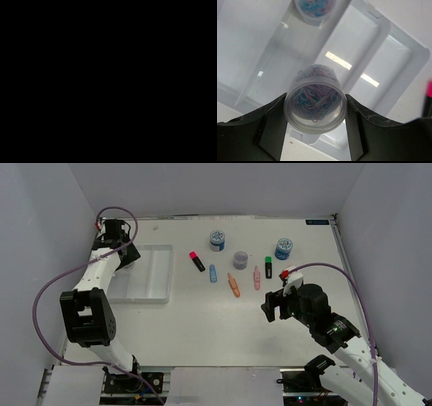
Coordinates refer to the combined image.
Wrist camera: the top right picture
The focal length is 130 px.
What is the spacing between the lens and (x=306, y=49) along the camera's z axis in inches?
9.71

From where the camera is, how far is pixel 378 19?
23.1 cm

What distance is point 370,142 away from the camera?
66mm

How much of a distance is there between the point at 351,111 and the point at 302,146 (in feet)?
0.763

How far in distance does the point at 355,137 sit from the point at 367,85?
0.634 feet

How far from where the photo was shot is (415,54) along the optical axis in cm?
25.5

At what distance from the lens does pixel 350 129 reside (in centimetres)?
11.3

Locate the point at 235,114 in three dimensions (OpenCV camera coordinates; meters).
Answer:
(-0.177, 0.066, 0.266)

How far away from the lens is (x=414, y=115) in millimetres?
299

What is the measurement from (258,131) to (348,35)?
0.224 m

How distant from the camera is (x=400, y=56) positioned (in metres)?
0.264

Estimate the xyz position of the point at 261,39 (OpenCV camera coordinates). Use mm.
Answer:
(-109, -77, 237)

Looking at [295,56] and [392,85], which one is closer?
[295,56]

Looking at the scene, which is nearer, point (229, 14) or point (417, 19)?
point (229, 14)

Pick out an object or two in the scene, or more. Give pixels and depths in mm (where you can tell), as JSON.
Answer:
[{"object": "clear jar", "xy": [315, 104]}, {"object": "white divided tray", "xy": [417, 50], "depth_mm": 246}]

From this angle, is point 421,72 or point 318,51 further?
point 421,72

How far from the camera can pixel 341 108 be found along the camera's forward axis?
129 mm

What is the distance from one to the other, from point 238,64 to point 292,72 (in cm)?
10.0
